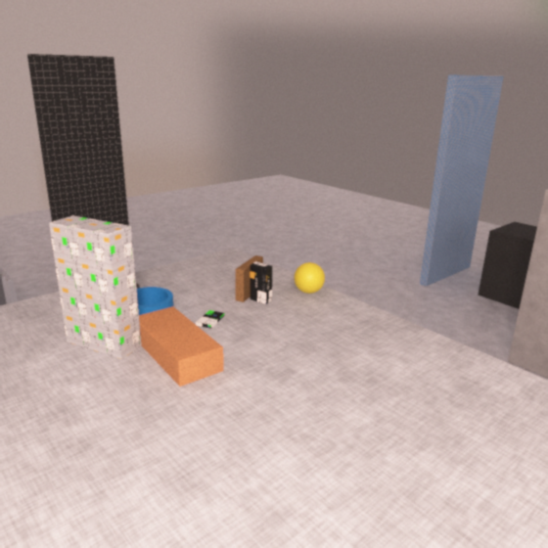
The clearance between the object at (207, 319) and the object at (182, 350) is 3.6cm.
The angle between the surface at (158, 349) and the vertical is 1°.
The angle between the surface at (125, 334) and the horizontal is 90°.
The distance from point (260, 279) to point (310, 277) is 10.8cm.
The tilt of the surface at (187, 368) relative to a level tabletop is 90°.
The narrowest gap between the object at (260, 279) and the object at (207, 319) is 9.1cm.
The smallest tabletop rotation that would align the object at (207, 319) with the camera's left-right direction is 70°.
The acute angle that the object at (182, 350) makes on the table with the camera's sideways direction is 54°.
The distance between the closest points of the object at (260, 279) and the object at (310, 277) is 6.1cm.
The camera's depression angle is 22°.
